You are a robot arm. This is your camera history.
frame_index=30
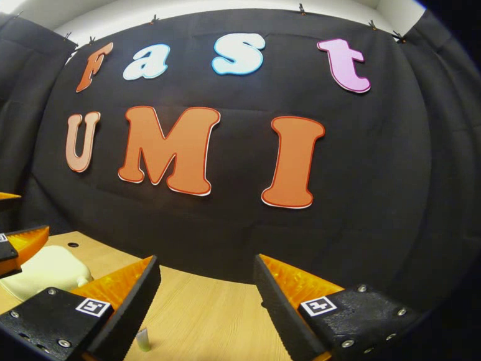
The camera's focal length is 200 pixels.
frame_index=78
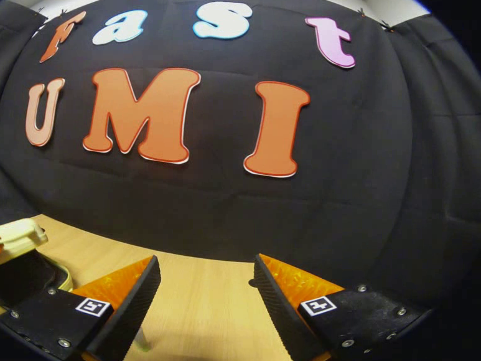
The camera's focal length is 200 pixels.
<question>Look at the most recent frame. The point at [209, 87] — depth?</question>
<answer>49.4 cm</answer>
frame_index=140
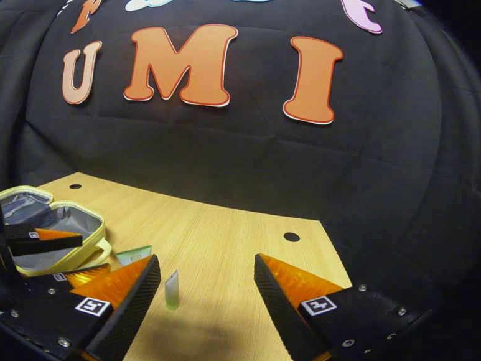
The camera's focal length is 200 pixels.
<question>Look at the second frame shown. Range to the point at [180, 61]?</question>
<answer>47.3 cm</answer>
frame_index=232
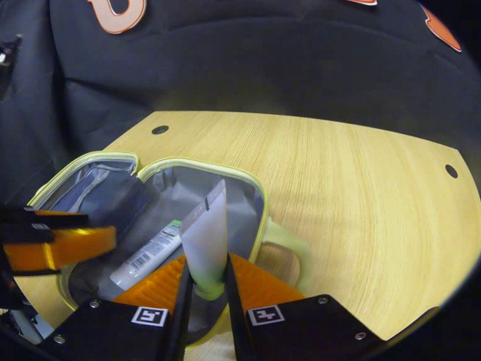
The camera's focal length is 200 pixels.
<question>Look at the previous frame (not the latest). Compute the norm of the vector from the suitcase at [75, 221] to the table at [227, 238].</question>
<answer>43.9 cm</answer>
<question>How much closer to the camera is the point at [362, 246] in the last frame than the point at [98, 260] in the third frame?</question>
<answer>4.1 cm</answer>
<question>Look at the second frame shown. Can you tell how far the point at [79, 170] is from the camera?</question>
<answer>50.8 cm</answer>
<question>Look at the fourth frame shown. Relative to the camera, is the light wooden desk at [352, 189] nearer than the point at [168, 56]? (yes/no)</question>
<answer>yes</answer>
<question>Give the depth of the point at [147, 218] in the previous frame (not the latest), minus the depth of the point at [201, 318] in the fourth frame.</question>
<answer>37.6 cm</answer>
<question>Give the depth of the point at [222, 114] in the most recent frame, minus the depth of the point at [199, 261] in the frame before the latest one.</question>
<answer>13.6 cm</answer>
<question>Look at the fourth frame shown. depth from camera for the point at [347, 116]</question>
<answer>44.2 cm</answer>
